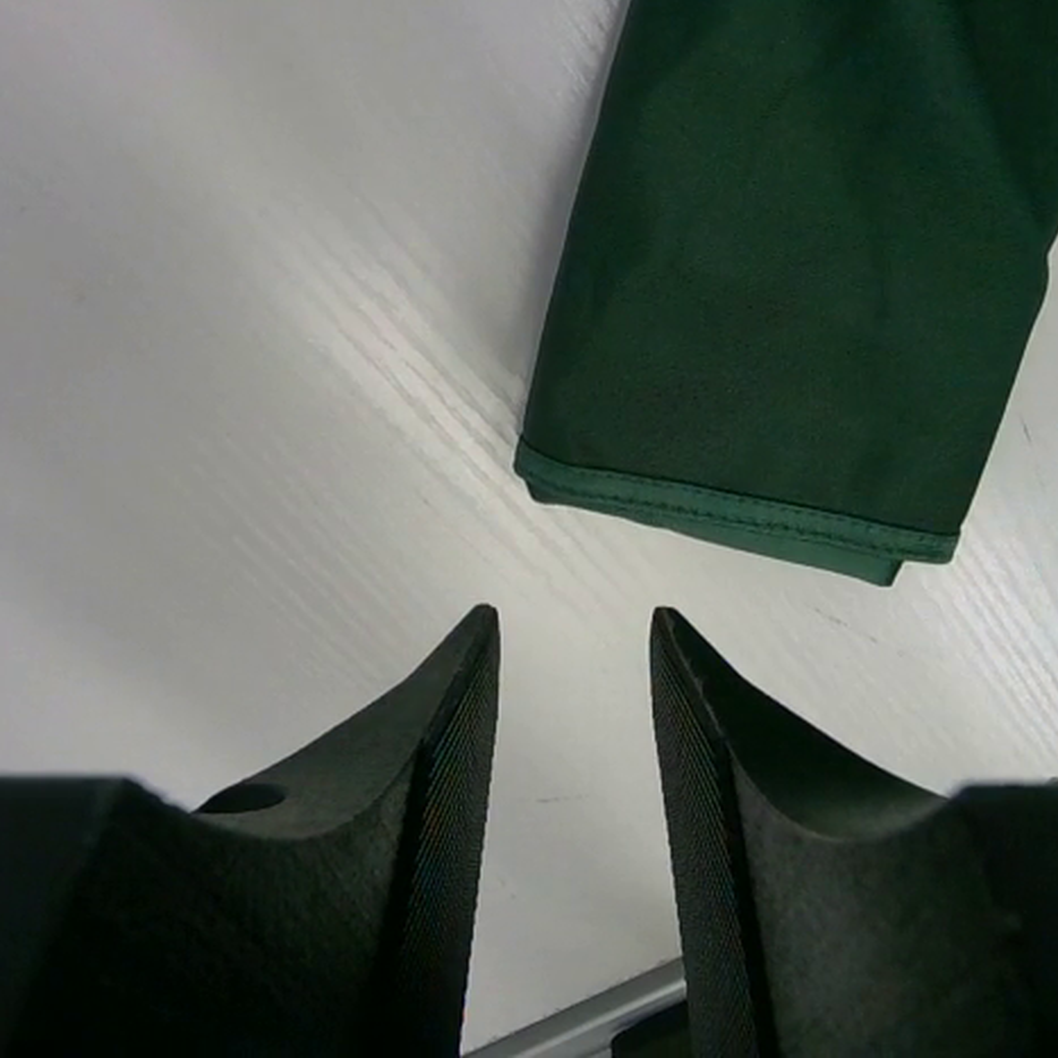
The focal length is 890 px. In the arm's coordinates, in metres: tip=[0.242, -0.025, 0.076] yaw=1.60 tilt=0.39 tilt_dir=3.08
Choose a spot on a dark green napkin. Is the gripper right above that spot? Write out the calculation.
Dark green napkin: at (843, 157)
Where the gripper would land: (564, 501)
Gap right in the image ~ 0.051 m
Gap up in the image ~ 0.069 m
Image right, in the arm's axes = (cos(yaw), sin(yaw)) = (cos(1.60), sin(1.60)) = (-0.029, 1.000)
Image up, in the arm's axes = (-sin(yaw), cos(yaw)) = (-1.000, -0.029)
Move = gap right * image right + gap up * image up = 0.051 * (-0.029, 1.000) + 0.069 * (-1.000, -0.029) = (-0.070, 0.049) m
Goal = tip + move = (0.242, -0.025) + (-0.070, 0.049) = (0.172, 0.024) m
Length of the move = sqrt((-0.070)**2 + 0.049**2) = 0.085 m
Lined up (within 0.02 m)? 0.085 >= 0.02, so no
